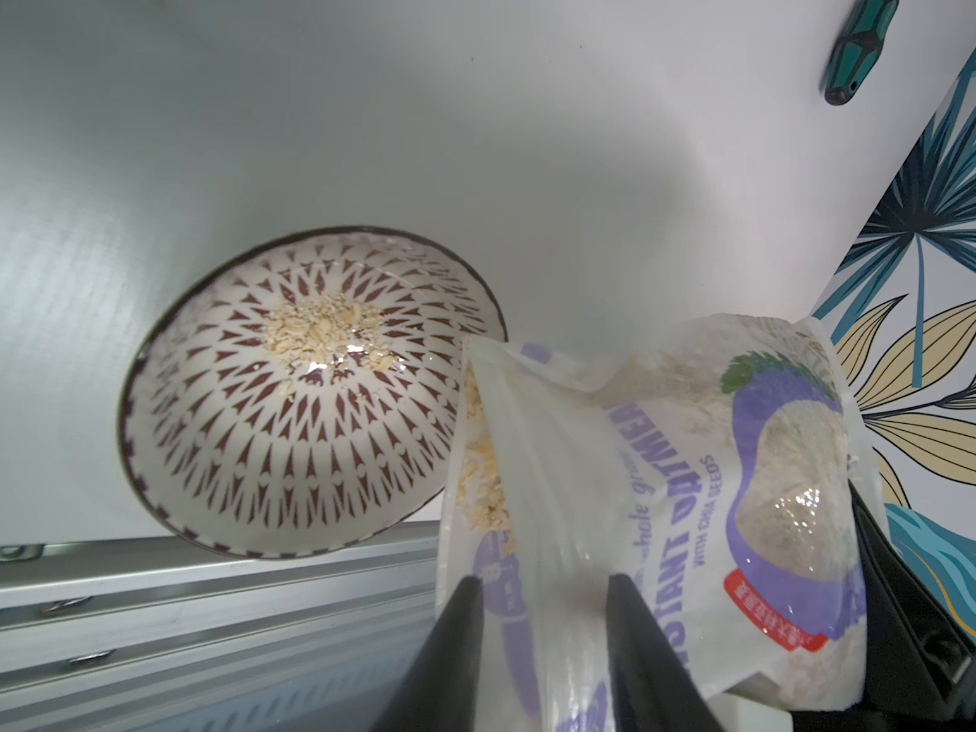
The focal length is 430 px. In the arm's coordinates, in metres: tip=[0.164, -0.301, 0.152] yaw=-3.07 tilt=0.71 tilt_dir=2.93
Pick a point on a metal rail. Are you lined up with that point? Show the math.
Metal rail: pixel (166, 585)
Going straight down, the gripper lands at: (542, 591)
Offset right in the image ≈ -0.100 m
Offset up in the image ≈ -0.090 m
Image right, in the arm's axes = (cos(yaw), sin(yaw)) = (cos(-3.07), sin(-3.07)) = (-0.997, -0.072)
Image up, in the arm's axes = (-sin(yaw), cos(yaw)) = (0.072, -0.997)
Move = offset right * image right + offset up * image up = -0.100 * (-0.997, -0.072) + (-0.090) * (0.072, -0.997) = (0.093, 0.097) m
Goal = tip + move = (0.164, -0.301) + (0.093, 0.097) = (0.257, -0.204) m
Length of the move = sqrt(0.093^2 + 0.097^2) = 0.134 m
Lined up (within 0.02 m)? 0.134 >= 0.02, so no
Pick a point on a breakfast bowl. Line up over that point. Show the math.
Breakfast bowl: pixel (245, 480)
Going straight down, the gripper lands at: (542, 591)
Offset right in the image ≈ -0.050 m
Offset up in the image ≈ -0.023 m, after correcting for the viewing angle (in raw pixels, the point is above the landing spot)
Image right, in the arm's axes = (cos(yaw), sin(yaw)) = (cos(-3.07), sin(-3.07)) = (-0.997, -0.072)
Image up, in the arm's axes = (-sin(yaw), cos(yaw)) = (0.072, -0.997)
Move = offset right * image right + offset up * image up = -0.050 * (-0.997, -0.072) + (-0.023) * (0.072, -0.997) = (0.048, 0.027) m
Goal = tip + move = (0.164, -0.301) + (0.048, 0.027) = (0.212, -0.274) m
Length of the move = sqrt(0.048^2 + 0.027^2) = 0.055 m
Lined up already (within 0.02 m)? 0.055 >= 0.02, so no
